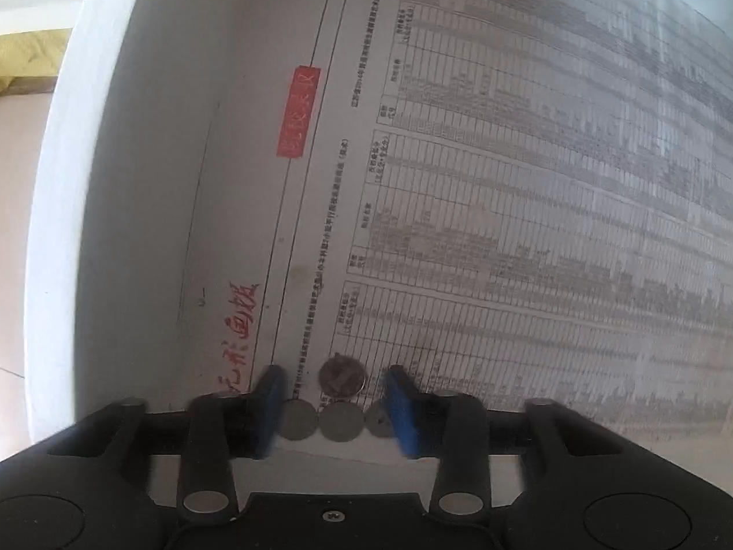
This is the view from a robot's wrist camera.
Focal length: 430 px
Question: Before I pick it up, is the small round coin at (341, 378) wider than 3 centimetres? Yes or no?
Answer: No

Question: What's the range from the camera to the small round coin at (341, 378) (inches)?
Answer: The depth is 6.6 inches.

